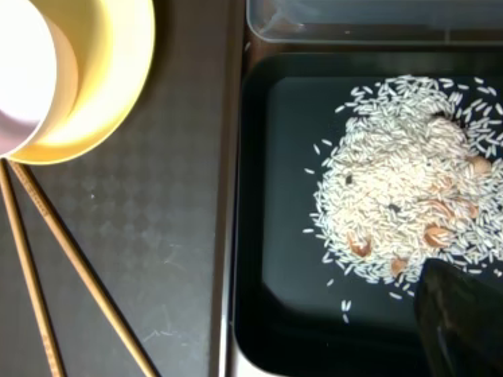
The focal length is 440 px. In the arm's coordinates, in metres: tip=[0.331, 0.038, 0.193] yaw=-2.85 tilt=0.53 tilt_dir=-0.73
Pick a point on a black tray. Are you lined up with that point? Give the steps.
Black tray: at (296, 338)
Spot straight below the gripper: (286, 194)
Gap right in the picture ≈ 0.007 m
Gap up in the picture ≈ -0.093 m
Picture right, in the arm's axes = (cos(yaw), sin(yaw)) = (cos(-2.85), sin(-2.85)) = (-0.958, -0.287)
Picture up, in the arm's axes = (-sin(yaw), cos(yaw)) = (0.287, -0.958)
Move = gap right × picture right + gap up × picture up = 0.007 × (-0.958, -0.287) + (-0.093) × (0.287, -0.958) = (-0.033, 0.087) m
New position = tip + move = (0.331, 0.038) + (-0.033, 0.087) = (0.298, 0.125) m
Length of the move = √((-0.033)² + 0.087²) = 0.093 m
Lined up (within 0.02 m)? 0.093 ≥ 0.02, so no
